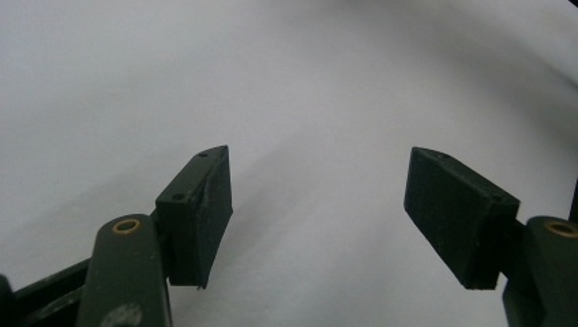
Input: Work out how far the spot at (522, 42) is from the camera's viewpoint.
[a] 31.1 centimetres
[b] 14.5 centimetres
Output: a
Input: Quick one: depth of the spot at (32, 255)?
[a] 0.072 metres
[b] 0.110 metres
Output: b
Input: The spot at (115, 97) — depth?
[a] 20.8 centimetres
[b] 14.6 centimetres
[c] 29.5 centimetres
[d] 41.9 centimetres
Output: b
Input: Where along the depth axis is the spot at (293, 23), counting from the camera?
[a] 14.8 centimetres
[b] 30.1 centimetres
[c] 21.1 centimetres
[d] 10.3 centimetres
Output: c
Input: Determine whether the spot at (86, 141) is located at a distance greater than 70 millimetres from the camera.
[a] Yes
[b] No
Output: a
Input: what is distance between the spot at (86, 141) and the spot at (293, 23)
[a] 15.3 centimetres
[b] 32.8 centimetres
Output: a
